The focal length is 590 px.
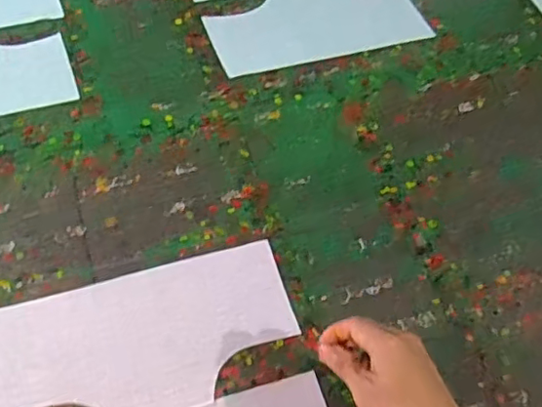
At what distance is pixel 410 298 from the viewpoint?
0.64 meters

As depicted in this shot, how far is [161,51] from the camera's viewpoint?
2.594 feet

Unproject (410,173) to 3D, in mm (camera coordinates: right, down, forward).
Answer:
(167, -35, 727)

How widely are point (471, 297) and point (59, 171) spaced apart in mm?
479

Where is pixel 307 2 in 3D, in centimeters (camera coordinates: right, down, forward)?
(5.1, -29.1, 88.7)

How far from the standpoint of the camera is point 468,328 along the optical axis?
0.63 metres

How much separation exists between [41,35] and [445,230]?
0.57 meters

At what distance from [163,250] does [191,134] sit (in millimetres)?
162

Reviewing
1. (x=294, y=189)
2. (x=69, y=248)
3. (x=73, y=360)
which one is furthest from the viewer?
(x=294, y=189)

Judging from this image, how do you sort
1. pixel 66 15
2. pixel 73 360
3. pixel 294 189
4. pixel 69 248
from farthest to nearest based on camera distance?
pixel 66 15 → pixel 294 189 → pixel 69 248 → pixel 73 360

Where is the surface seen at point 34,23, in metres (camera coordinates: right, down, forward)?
(-0.318, -0.240, 0.787)

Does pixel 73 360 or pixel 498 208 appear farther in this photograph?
pixel 498 208

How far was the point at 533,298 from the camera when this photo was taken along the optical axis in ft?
2.15

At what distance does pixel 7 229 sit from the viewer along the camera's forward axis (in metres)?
0.62

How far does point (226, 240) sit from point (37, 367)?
0.23m

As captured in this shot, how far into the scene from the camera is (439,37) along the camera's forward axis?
866mm

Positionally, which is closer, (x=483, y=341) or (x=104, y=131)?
(x=483, y=341)

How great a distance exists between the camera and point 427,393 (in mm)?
464

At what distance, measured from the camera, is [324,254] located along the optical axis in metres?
0.65

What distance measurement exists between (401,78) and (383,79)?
0.083ft

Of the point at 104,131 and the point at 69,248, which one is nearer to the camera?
the point at 69,248

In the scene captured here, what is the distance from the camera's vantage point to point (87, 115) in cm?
71.9

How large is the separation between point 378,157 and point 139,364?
0.38 meters
